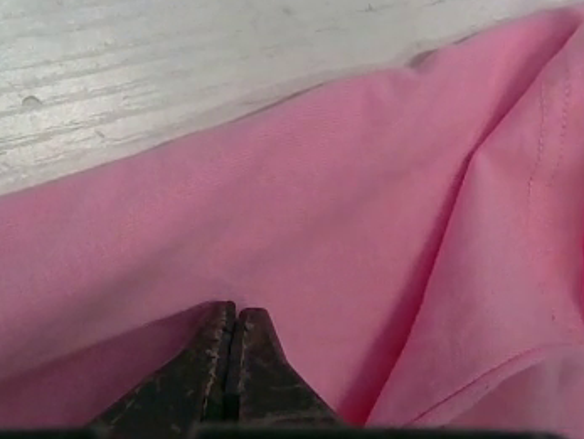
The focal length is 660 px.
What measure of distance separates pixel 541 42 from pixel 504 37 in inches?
0.63

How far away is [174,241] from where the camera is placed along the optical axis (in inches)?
5.43

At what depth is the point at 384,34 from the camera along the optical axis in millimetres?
180

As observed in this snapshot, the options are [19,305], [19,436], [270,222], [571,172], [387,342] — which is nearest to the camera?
[19,436]

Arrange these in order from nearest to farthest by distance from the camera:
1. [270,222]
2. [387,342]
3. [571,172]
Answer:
[270,222], [387,342], [571,172]

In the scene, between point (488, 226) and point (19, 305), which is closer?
point (19, 305)

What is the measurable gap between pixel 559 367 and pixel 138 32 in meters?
0.13

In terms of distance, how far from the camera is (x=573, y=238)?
0.645 ft

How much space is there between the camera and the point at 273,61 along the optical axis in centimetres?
15.9

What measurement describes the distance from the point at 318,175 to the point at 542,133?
73 mm

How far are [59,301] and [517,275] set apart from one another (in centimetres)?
11.8

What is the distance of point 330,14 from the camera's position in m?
0.17

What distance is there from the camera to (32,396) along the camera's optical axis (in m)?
0.12

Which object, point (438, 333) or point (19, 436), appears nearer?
point (19, 436)

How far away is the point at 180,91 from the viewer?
5.72 inches

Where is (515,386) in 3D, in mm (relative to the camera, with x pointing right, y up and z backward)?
(56, -42, -167)

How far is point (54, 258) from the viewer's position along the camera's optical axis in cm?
12.3

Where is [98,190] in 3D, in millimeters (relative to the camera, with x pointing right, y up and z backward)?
(-39, 6, -131)

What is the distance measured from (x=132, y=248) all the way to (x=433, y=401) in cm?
8.0

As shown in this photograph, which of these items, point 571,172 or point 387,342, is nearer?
point 387,342

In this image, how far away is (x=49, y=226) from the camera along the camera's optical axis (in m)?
0.12

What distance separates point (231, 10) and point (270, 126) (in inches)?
1.09

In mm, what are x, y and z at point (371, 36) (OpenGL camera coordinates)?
(21, 48, -177)
